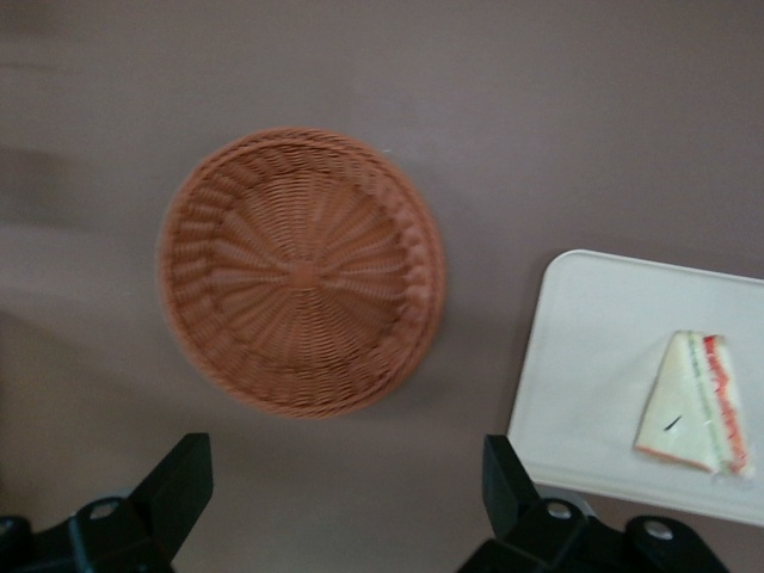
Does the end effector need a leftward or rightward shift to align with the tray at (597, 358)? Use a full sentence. Relative to the gripper, the tray at (597, 358) is on the right.
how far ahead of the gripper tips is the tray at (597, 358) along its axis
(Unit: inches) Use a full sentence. To be level with the tray at (597, 358), the gripper must still advance 12.9 inches.
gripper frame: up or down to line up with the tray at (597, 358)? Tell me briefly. The gripper should go down.
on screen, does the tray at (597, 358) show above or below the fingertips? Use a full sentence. The tray at (597, 358) appears above the fingertips in the image.
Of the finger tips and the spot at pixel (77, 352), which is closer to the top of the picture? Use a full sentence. The spot at pixel (77, 352) is nearer the top of the picture than the finger tips.
